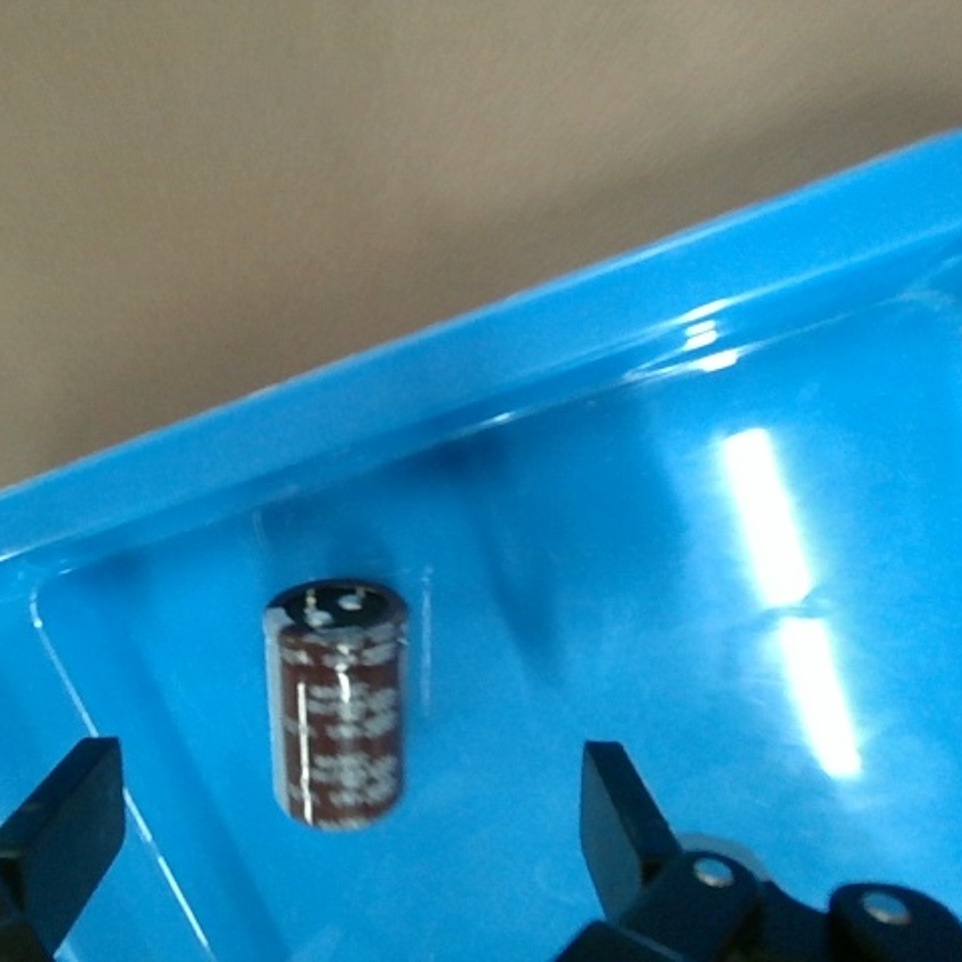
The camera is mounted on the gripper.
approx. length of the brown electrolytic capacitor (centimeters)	5
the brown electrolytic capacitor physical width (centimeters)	3
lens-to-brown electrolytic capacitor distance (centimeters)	16
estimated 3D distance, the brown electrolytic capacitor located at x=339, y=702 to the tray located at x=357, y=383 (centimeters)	7
